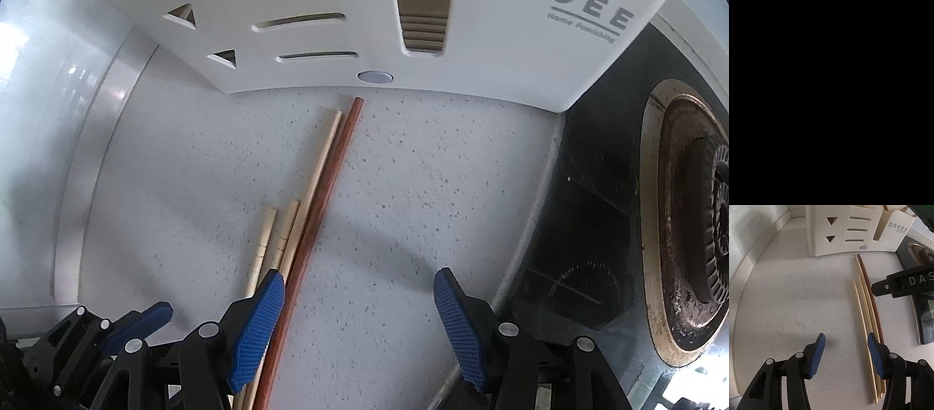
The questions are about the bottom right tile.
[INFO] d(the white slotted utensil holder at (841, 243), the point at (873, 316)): 0.138 m
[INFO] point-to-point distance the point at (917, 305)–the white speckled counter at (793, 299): 0.226 m
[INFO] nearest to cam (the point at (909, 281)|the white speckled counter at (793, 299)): The point at (909, 281)
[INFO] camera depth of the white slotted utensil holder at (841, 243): 0.163 m
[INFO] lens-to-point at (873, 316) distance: 0.145 m
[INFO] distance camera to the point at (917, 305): 0.155 m
